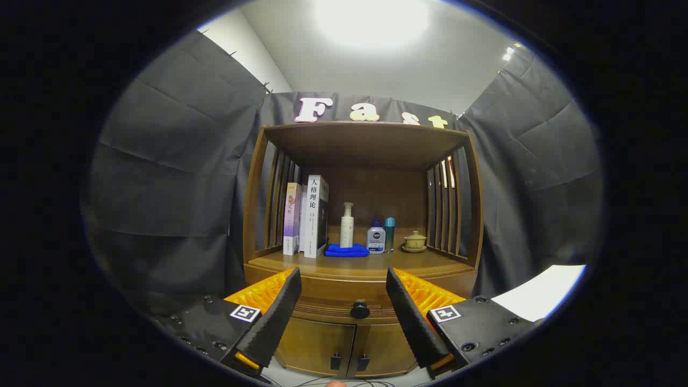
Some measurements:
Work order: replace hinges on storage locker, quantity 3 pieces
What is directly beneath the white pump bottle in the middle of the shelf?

It is a folded bright blue cloth.

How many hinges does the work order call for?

The work order calls for 3 pieces.

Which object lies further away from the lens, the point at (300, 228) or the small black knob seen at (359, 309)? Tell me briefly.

Probably the point at (300, 228).

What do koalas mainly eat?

Koalas mainly eat eucalyptus leaves.

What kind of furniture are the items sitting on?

A wooden cabinet with an open shelf

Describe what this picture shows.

A robot gripper faces a wooden cabinet holding books, bottles, a blue cloth and a small lidded pot, with colourful letters on top and dark curtains around it.

